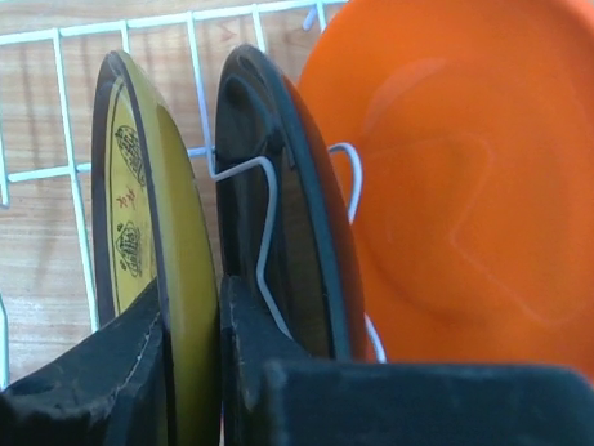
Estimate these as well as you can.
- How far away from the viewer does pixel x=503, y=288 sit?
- 181 mm.
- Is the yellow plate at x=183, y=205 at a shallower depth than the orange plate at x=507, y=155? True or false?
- True.
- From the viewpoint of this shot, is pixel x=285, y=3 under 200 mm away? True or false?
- False.
